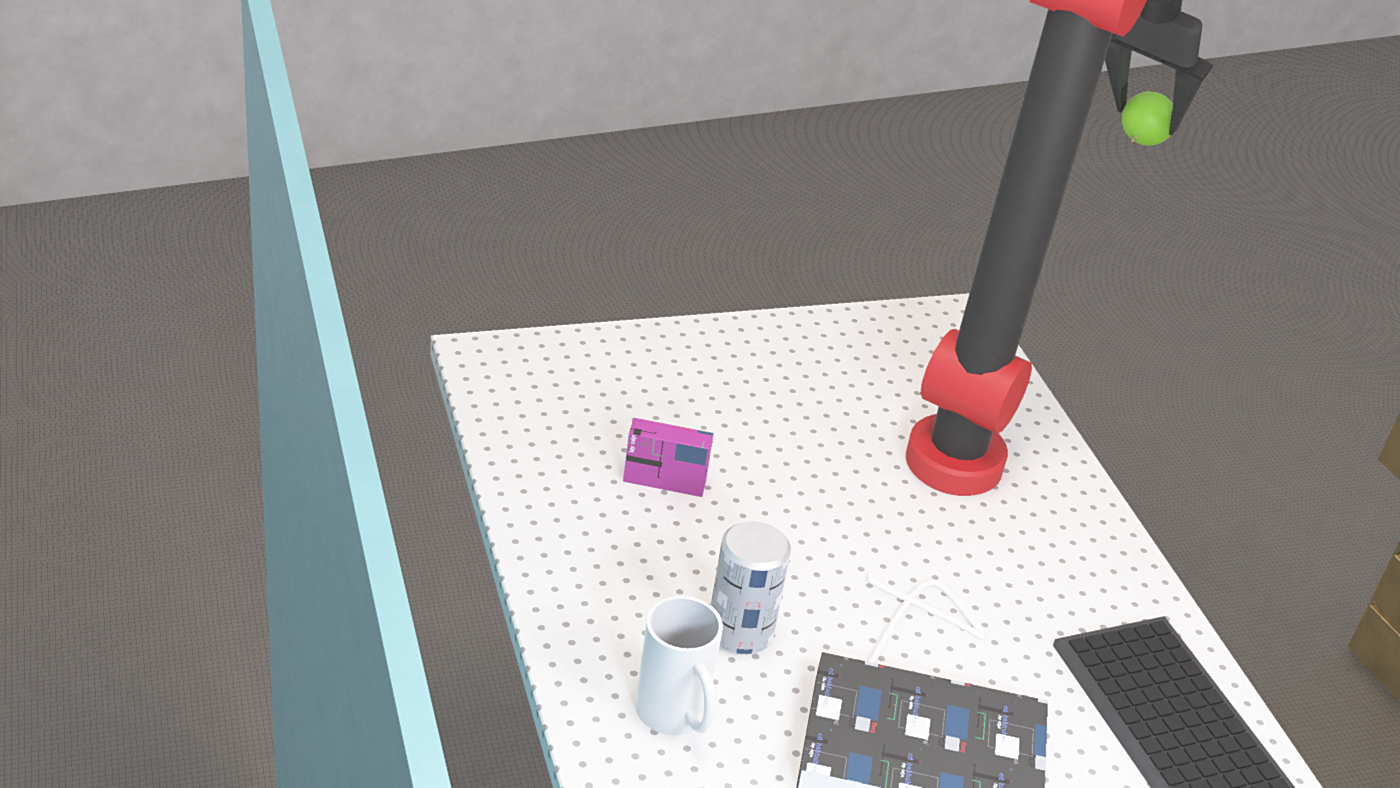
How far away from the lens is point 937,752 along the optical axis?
5.322ft

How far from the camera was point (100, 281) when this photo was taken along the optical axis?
360.6cm

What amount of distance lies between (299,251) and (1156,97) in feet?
3.702

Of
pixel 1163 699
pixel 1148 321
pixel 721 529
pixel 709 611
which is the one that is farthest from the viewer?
pixel 1148 321

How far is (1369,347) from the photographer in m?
3.958

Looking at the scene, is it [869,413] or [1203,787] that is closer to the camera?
[1203,787]

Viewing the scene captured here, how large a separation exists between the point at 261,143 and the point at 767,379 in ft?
2.212

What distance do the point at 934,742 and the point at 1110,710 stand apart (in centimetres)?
20.0

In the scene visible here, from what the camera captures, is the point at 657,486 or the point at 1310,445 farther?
the point at 1310,445

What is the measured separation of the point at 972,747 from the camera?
163.2 cm

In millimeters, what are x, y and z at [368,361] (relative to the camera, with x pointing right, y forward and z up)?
(-647, 3505, 63)

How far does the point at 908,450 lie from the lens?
78.14 inches

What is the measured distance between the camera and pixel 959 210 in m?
4.209

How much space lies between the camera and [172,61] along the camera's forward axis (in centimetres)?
372.9

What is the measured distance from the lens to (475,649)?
2946 mm

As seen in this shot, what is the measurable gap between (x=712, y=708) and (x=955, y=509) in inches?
18.62

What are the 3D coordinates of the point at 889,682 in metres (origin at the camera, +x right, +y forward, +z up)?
(0.178, 1.683, -0.270)
